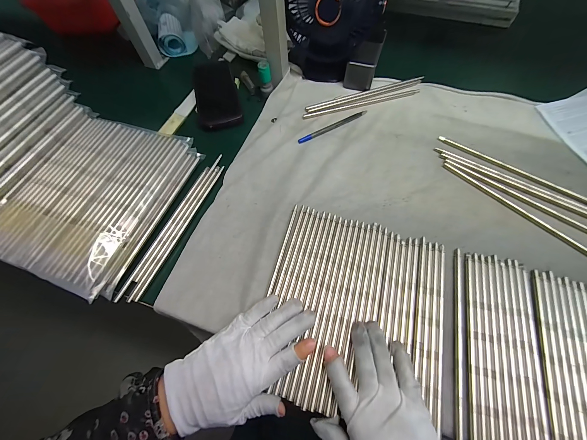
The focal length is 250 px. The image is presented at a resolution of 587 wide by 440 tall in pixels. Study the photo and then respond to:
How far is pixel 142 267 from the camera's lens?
0.333 meters

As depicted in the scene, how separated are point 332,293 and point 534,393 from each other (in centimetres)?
21.8

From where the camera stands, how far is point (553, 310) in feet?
0.939

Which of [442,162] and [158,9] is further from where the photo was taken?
[158,9]

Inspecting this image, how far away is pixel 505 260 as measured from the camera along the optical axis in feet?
1.037

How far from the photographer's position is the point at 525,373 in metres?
0.258

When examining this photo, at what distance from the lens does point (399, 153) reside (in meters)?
0.404

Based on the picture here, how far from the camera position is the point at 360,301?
0.298 m

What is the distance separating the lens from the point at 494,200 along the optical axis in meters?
0.361

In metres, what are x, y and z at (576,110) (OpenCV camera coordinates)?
(0.491, -0.191, 0.431)

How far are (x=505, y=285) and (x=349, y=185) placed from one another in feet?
0.760

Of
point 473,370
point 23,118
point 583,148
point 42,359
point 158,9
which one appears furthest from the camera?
point 42,359

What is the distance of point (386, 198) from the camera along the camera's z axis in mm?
369

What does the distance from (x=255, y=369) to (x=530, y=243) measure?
375mm

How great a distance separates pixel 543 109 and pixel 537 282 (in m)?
0.333

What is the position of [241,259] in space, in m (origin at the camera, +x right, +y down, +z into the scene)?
(-0.071, 0.054, 0.339)

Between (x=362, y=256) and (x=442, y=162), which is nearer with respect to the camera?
(x=362, y=256)

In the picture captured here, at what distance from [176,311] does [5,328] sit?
1.597 meters

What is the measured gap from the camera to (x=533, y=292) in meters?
0.297

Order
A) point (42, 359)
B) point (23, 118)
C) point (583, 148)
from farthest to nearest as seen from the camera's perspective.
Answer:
point (42, 359), point (583, 148), point (23, 118)

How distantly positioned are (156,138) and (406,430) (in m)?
0.469

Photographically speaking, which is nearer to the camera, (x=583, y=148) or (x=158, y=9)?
(x=583, y=148)

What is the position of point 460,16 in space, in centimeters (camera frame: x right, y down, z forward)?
(39.7, -48.4, 59.1)
